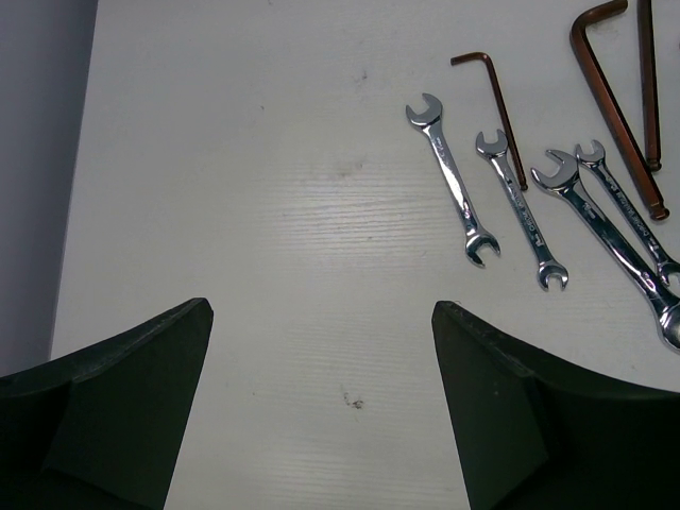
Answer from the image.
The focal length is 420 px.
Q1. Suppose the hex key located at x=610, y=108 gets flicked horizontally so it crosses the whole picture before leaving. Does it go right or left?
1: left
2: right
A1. 1

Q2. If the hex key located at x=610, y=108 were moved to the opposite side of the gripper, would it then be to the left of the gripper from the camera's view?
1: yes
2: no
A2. 1

